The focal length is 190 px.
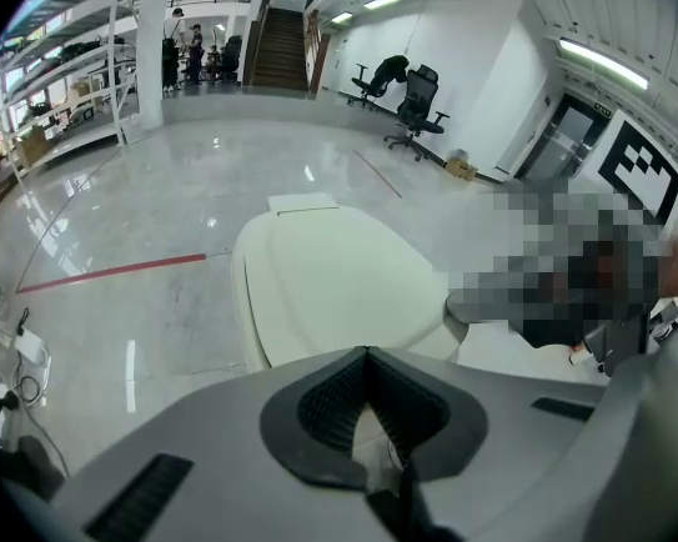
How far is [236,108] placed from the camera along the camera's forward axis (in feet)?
5.478

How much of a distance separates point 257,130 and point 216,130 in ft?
1.350

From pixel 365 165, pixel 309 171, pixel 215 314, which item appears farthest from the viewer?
pixel 365 165

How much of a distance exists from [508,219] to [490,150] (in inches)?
56.46

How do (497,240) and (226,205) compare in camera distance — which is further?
(497,240)

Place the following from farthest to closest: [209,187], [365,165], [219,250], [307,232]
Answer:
[365,165] → [209,187] → [219,250] → [307,232]

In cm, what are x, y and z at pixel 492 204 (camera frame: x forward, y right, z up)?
(177.5, 186.1, 81.0)

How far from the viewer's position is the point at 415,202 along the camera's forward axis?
1203mm

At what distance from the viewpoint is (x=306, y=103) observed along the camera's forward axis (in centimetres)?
187.1

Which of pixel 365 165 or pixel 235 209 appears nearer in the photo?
pixel 235 209

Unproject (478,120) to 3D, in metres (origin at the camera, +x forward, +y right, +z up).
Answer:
(1.617, 1.768, 1.965)

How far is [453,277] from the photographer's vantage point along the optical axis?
82.0cm

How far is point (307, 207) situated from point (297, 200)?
26mm

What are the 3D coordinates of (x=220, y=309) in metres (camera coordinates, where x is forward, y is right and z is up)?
(0.533, -0.361, -0.117)

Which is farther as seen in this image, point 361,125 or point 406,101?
point 361,125

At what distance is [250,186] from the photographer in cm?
92.3

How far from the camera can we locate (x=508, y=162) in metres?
2.440

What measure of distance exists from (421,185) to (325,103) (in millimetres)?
1759

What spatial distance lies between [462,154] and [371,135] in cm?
131.3

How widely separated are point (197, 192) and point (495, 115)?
3.392 metres

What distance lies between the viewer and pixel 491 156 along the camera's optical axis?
7.141ft

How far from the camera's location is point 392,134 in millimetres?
2477

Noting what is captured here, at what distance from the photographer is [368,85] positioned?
2294mm
